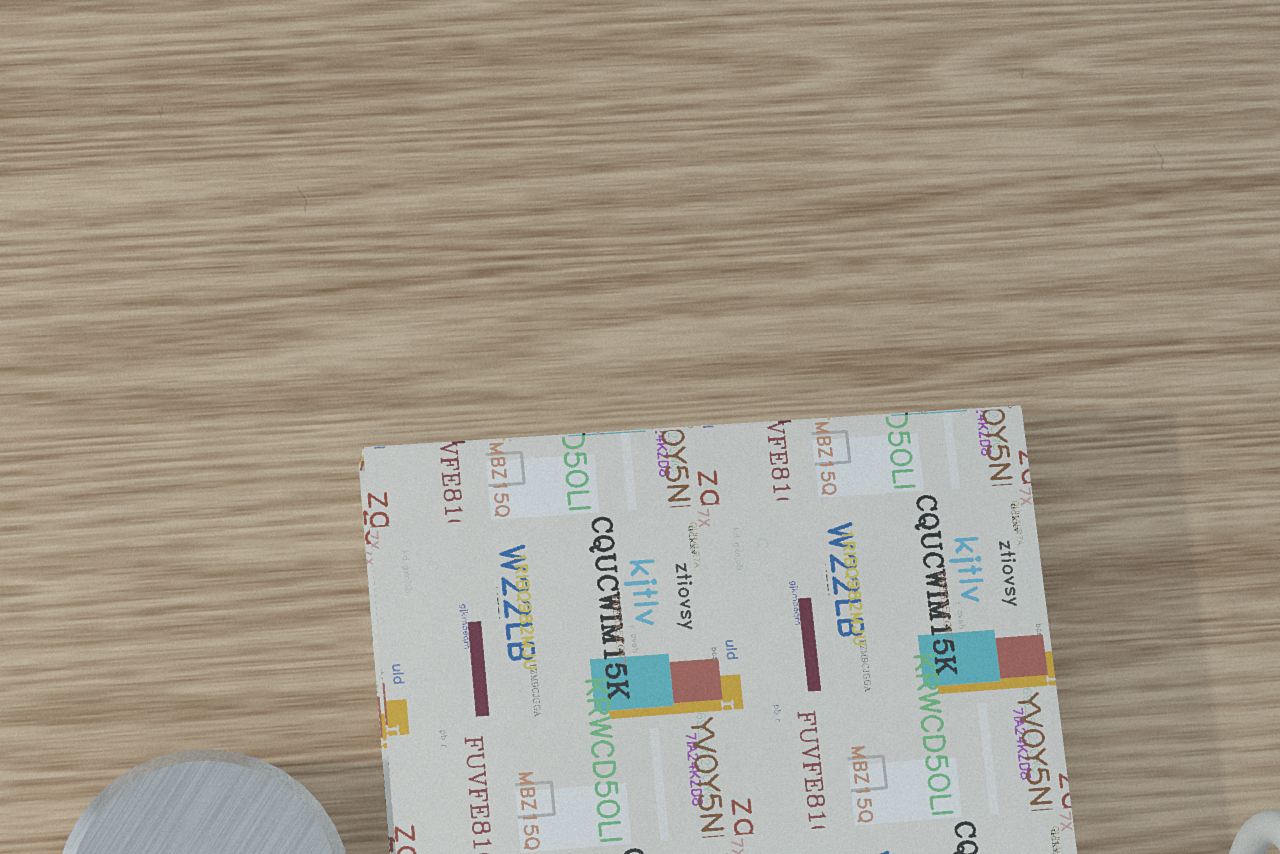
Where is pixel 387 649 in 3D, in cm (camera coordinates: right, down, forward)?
(-7.5, 6.6, 104.4)

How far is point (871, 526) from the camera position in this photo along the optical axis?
1072 millimetres

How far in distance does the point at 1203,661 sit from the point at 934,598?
95 mm

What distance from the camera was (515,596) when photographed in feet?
3.45

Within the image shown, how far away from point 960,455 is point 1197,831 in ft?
0.45

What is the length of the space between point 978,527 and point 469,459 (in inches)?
6.18

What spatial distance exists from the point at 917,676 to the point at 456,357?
0.570 ft

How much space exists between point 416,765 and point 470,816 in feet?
0.07

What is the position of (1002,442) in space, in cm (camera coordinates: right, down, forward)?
(11.2, 0.5, 108.4)

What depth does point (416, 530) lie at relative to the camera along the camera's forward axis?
105.3 cm

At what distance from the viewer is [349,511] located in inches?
42.43

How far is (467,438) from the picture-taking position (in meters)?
1.09

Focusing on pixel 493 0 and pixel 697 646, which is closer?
pixel 697 646

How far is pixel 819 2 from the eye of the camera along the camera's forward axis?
1.14 meters

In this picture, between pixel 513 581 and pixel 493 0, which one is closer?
pixel 513 581

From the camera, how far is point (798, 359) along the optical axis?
110.8 centimetres

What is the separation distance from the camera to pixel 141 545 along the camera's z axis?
3.500 ft

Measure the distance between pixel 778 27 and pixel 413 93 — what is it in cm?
12.0

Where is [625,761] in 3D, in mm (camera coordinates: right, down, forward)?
(-4, 99, 1045)

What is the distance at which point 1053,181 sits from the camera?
1134mm
